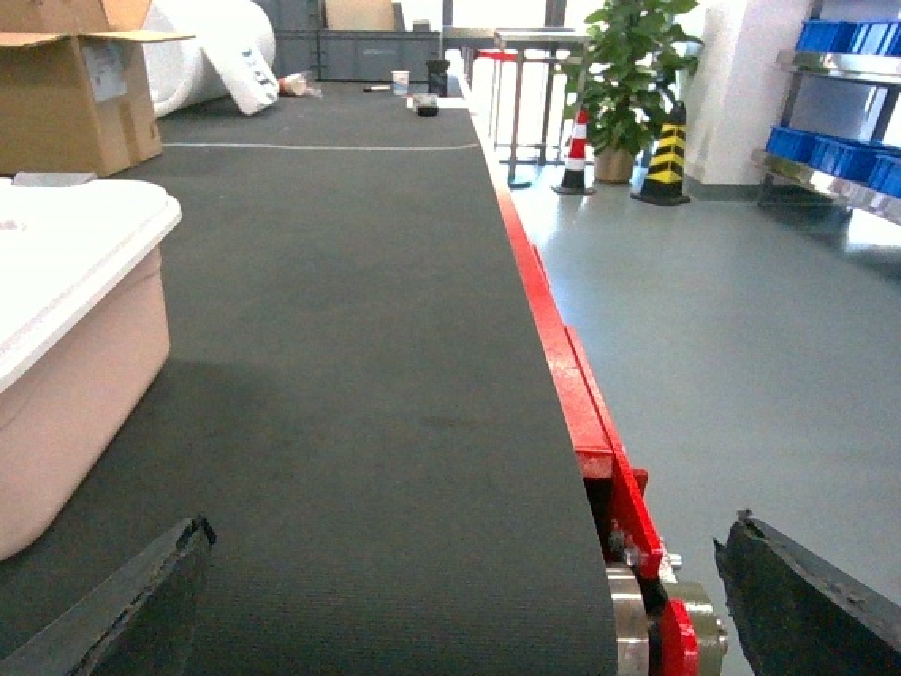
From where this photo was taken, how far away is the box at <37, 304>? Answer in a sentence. The camera sees the box at <37, 304> at a depth of 13.2in.
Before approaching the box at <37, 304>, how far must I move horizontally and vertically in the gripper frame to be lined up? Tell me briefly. You'd move 8.2in left and 2.2in down.
